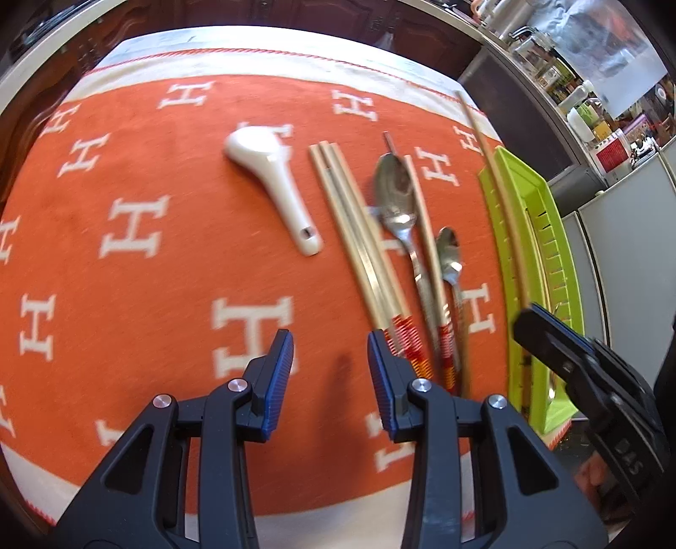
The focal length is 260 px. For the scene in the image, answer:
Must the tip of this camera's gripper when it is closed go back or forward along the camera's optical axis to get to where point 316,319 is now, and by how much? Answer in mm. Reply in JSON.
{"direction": "forward", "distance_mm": 25}

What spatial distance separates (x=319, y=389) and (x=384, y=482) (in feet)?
0.287

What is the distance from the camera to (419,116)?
273 mm

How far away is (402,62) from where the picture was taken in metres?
0.344

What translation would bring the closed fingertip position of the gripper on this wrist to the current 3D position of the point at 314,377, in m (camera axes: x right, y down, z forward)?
(-0.009, 0.031, 0.013)

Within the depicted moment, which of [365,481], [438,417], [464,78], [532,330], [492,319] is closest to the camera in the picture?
[438,417]

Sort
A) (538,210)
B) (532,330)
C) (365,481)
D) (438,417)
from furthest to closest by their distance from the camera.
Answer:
(538,210) → (365,481) → (532,330) → (438,417)

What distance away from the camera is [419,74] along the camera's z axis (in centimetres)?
34.2

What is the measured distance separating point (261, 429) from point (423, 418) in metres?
0.049

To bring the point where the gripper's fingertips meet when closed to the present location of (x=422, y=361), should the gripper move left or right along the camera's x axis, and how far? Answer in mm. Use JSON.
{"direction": "right", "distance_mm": 62}

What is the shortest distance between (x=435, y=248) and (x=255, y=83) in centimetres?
24.0

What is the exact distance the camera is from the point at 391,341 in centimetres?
15.9

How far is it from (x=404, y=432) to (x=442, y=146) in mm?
296

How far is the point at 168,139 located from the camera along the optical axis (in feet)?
0.541

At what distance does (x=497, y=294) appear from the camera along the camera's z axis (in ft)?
0.693

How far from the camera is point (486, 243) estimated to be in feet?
0.749

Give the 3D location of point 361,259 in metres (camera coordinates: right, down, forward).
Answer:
(0.020, -0.004, 0.172)

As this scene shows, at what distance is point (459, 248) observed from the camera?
0.202m

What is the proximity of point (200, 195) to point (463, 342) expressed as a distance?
0.218 meters

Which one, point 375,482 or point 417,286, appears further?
point 417,286

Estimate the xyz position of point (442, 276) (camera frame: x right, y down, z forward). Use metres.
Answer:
(0.088, 0.009, 0.191)

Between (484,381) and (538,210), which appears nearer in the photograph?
(484,381)

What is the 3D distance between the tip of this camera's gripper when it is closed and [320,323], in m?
0.026

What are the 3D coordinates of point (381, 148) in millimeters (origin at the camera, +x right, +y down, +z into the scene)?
(48, -111, 226)

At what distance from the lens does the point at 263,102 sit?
0.205 metres

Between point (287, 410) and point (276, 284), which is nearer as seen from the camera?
point (287, 410)

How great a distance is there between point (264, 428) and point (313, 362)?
0.081 metres
